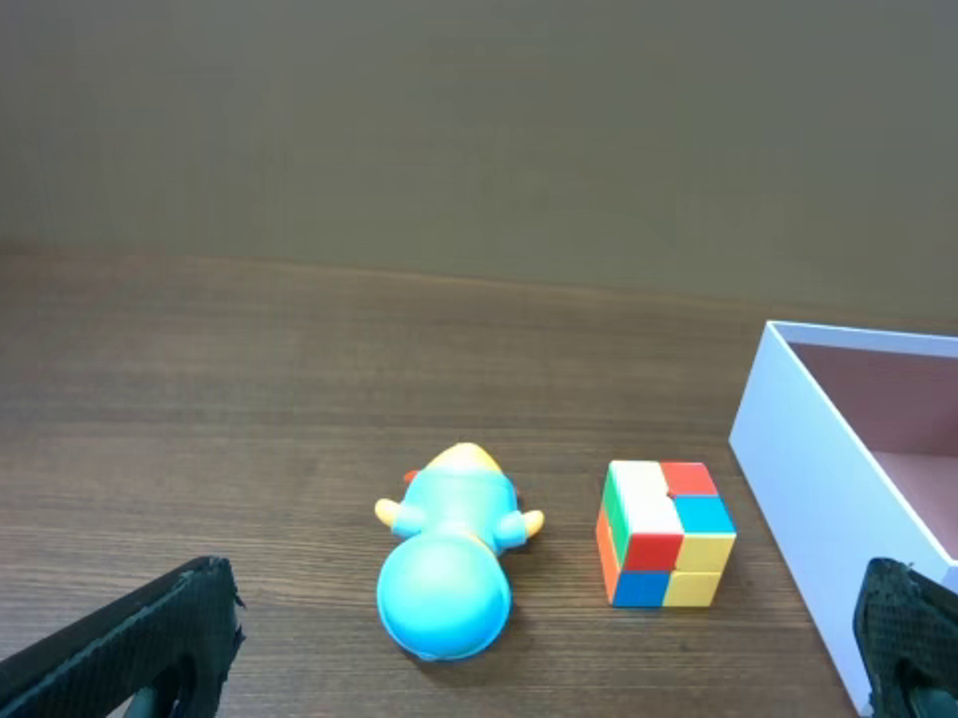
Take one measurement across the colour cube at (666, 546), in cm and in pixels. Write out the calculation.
Real span ≈ 6.6 cm
Edge pixels: (666, 463), (666, 605)
Span in pixels = 605 − 463 = 142 px
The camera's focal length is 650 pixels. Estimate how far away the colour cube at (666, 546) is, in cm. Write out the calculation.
Depth = focal length × real span ÷ span in pixels = 650 × 6.6 ÷ 142 = 30.2 cm
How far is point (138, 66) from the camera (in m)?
0.517
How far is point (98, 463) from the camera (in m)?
0.345
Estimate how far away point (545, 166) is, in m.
0.574
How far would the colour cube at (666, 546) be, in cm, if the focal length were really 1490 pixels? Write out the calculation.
Depth = focal length × real span ÷ span in pixels = 1490 × 6.6 ÷ 142 = 69.3 cm
